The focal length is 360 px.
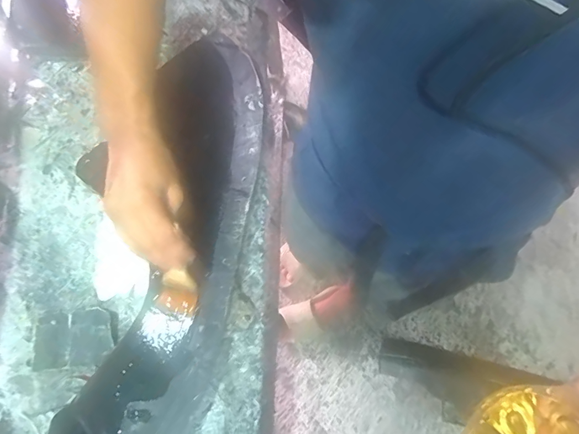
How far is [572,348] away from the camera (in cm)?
114.1

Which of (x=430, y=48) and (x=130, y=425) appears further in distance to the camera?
(x=130, y=425)

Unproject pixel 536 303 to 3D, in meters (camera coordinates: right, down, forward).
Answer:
(0.844, 0.297, 1.232)

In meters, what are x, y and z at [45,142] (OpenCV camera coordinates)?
(-0.376, -0.115, 0.556)

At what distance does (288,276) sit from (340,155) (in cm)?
85.0

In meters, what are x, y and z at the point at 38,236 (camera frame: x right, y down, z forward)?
(-0.360, 0.027, 0.518)

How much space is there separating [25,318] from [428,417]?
44.07 inches

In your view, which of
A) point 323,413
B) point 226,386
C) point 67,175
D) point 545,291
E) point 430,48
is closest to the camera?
point 430,48

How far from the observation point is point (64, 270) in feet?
1.667

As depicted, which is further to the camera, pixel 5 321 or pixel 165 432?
pixel 5 321

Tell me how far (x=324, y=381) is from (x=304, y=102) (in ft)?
3.354

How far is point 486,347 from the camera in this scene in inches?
46.54

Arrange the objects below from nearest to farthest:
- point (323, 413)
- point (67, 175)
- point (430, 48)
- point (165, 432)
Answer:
point (430, 48)
point (165, 432)
point (67, 175)
point (323, 413)

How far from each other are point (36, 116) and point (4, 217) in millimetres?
166

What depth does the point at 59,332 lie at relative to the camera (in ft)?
1.569

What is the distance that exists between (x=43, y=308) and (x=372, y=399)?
0.985 m

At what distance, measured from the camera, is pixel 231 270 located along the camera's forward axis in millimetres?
463

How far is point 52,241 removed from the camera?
517mm

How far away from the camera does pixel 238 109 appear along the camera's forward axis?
535 millimetres

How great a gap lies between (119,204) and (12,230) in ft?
1.041

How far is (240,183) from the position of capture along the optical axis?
1.641 ft

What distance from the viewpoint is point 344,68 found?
0.967 ft

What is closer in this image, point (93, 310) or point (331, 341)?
point (93, 310)
